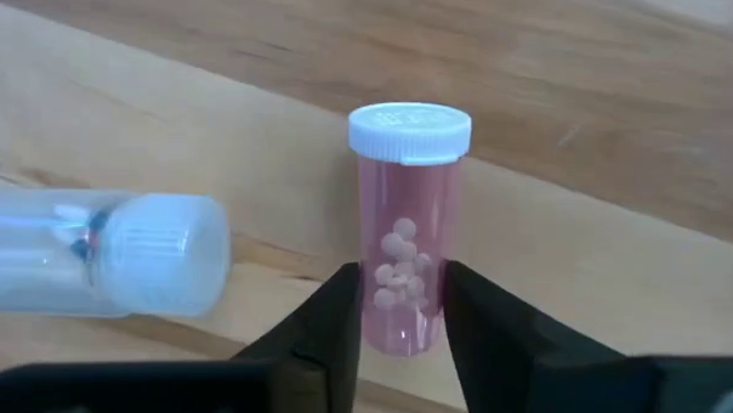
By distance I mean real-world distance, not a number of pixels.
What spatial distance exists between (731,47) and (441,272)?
8.7 cm

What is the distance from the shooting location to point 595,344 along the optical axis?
63 millimetres

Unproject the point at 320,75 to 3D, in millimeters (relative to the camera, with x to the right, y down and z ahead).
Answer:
(-12, -34, 102)

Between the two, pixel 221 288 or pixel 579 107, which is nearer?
pixel 579 107

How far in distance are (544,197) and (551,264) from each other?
2.4 centimetres

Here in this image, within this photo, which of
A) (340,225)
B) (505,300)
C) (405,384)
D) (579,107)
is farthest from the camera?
(405,384)

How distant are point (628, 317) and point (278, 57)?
5.35 inches

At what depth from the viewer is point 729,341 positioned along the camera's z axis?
13.0 centimetres

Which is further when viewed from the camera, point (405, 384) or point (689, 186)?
point (405, 384)

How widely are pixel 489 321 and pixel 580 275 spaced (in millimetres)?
67

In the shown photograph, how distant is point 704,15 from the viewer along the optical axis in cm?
9.0

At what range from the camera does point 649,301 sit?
126 millimetres

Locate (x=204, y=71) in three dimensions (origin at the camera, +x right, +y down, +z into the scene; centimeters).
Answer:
(-4.3, -3.6, 10.3)

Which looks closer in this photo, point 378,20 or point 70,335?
point 378,20

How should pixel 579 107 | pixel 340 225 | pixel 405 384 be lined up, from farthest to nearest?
pixel 405 384
pixel 340 225
pixel 579 107

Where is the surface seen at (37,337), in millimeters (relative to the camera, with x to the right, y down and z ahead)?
(-128, 51, 151)

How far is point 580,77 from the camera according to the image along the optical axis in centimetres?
9.8

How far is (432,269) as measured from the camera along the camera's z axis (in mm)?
100

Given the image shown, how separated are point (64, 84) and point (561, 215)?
0.145 meters

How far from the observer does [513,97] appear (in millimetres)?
101

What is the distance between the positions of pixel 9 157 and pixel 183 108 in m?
0.060

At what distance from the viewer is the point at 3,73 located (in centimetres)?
10.8

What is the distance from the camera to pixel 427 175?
0.091 m
